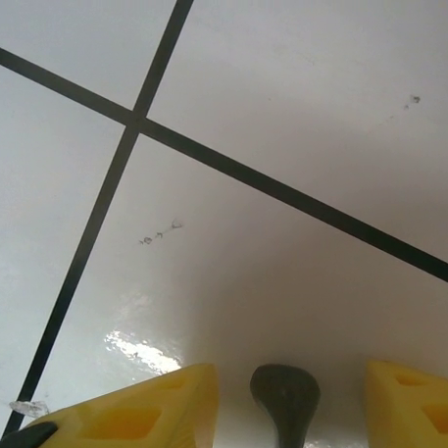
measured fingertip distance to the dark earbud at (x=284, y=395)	0.4 cm
